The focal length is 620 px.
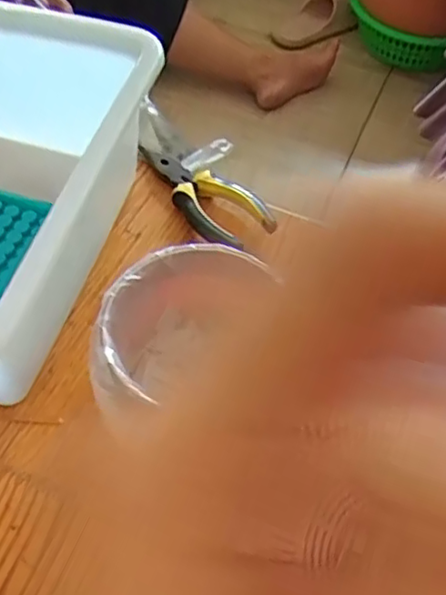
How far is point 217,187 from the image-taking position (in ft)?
1.664

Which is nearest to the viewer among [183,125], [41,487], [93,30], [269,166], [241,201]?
[41,487]

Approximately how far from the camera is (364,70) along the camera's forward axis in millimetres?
1435

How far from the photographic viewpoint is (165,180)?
0.521 meters

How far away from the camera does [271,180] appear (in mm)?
1292

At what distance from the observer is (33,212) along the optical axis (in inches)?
18.99

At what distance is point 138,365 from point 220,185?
0.173 meters

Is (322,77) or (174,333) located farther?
(322,77)

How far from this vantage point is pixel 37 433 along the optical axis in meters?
0.401

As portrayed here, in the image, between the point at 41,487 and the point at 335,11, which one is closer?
the point at 41,487

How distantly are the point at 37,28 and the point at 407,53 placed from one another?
3.676ft

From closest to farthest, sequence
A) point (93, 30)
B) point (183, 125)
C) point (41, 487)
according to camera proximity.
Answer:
point (41, 487) < point (93, 30) < point (183, 125)

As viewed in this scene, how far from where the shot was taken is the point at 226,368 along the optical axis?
42.0cm

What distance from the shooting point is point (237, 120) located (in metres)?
1.380

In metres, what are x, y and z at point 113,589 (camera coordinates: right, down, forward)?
(-0.068, 0.180, 0.363)

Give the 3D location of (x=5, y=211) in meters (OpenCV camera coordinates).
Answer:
(-0.168, -0.065, 0.482)

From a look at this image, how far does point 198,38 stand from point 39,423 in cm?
113.6

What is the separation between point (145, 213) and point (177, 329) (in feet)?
0.435

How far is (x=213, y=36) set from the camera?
134.2cm

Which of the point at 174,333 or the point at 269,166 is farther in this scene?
the point at 269,166

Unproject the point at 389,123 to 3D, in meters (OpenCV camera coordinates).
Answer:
(0.346, -0.360, 1.338)

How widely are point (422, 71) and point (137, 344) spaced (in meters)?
1.278

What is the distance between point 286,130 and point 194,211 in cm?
97.8
